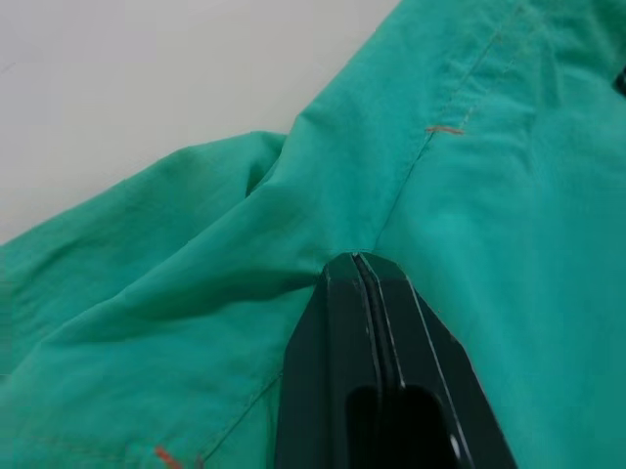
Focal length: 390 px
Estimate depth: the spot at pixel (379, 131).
~10.2 centimetres
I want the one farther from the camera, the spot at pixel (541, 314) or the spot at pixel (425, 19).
The spot at pixel (425, 19)
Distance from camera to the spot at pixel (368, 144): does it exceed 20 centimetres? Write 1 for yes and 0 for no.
0
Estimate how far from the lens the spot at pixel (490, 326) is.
~8.9 centimetres
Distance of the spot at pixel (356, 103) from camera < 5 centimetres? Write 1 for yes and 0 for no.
0
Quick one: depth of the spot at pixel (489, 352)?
~8.6 centimetres
